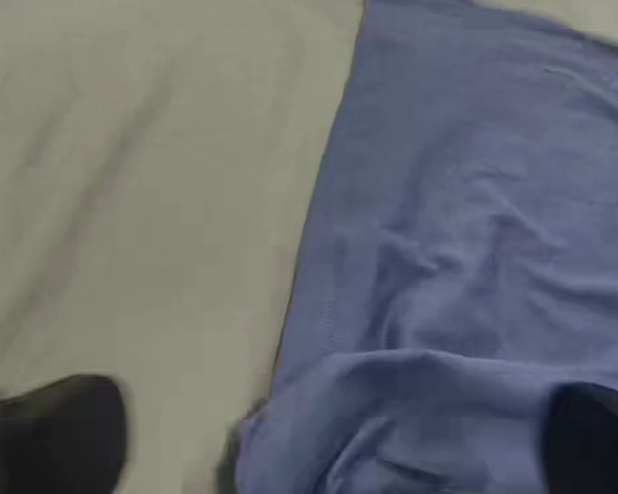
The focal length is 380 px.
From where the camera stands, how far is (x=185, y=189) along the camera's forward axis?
0.194 meters

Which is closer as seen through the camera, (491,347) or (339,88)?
(491,347)

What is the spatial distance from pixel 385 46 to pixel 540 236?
0.637 feet

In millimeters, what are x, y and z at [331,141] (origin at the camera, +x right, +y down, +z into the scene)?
(13, -60, 212)

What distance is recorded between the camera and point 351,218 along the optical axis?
0.181 metres

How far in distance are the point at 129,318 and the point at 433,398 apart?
0.127 meters

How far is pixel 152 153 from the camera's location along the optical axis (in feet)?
0.688

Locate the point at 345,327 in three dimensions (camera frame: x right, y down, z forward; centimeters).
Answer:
(1.4, 3.3, 15.2)

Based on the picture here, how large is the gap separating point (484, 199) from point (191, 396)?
16.8cm

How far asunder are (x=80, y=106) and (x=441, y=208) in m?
0.256

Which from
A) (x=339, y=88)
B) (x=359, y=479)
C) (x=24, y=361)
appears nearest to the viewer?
(x=359, y=479)

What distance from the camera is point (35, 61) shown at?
0.950 feet

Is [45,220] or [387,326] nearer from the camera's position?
[387,326]

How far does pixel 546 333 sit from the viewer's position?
14.9cm

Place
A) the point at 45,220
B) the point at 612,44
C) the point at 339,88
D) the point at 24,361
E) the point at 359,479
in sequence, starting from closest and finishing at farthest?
the point at 359,479 < the point at 24,361 < the point at 45,220 < the point at 339,88 < the point at 612,44

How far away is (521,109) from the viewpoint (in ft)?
0.769

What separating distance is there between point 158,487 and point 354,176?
0.168m

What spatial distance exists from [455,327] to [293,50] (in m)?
0.234

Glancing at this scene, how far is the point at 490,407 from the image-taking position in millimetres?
124

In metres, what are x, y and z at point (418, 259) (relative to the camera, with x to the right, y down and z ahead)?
(0.049, 0.006, 0.169)

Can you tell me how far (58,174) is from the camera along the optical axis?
20.2cm

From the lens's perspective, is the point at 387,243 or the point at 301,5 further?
the point at 301,5

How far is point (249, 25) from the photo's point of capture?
0.299m
